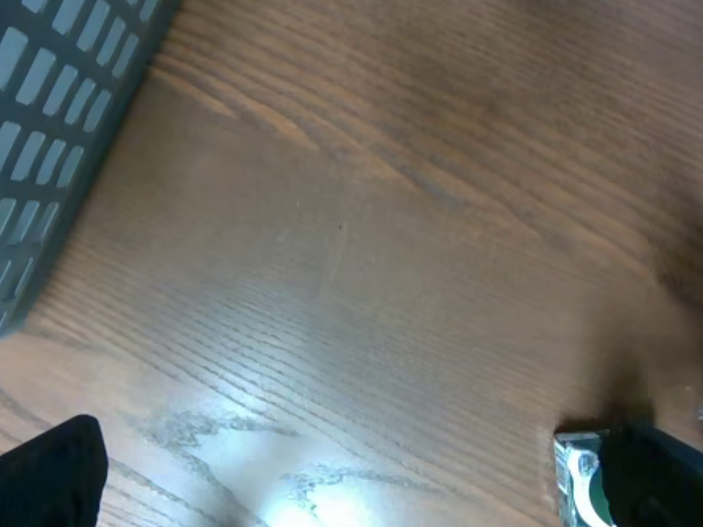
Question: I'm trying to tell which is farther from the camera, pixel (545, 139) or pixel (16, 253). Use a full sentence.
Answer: Of pixel (545, 139) and pixel (16, 253), the camera is farther from pixel (545, 139).

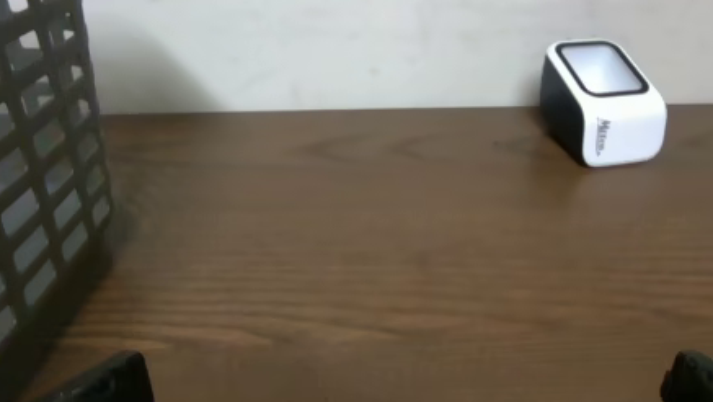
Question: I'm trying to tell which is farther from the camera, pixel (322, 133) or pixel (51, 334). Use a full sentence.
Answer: Of pixel (322, 133) and pixel (51, 334), the camera is farther from pixel (322, 133).

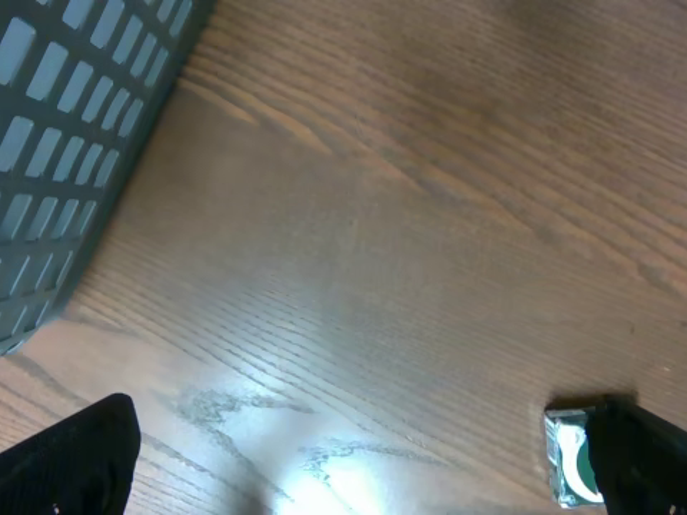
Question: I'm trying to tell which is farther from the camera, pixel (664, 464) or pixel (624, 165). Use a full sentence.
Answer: Of pixel (664, 464) and pixel (624, 165), the camera is farther from pixel (624, 165).

